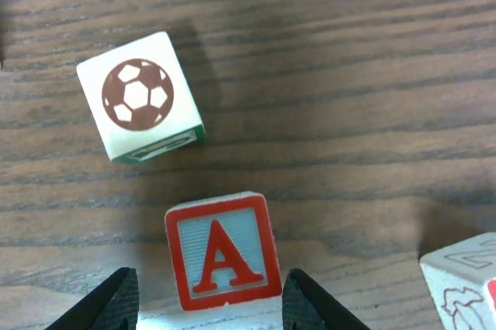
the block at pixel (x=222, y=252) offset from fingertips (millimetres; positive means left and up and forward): [-5, +11, +2]
